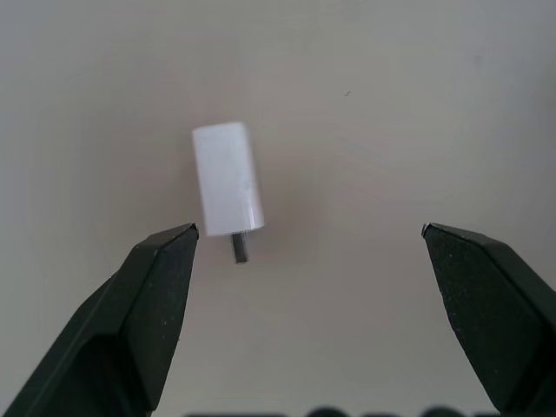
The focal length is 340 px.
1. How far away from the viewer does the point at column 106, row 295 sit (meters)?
Around 0.063 meters
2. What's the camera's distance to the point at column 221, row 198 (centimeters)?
Around 13.9 centimeters
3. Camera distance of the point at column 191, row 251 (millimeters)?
Around 98 millimeters
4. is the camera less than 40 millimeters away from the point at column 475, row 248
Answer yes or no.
No
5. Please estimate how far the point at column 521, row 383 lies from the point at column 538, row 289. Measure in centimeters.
Around 1.8 centimeters
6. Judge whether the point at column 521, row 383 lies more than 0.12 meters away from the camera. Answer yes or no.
No
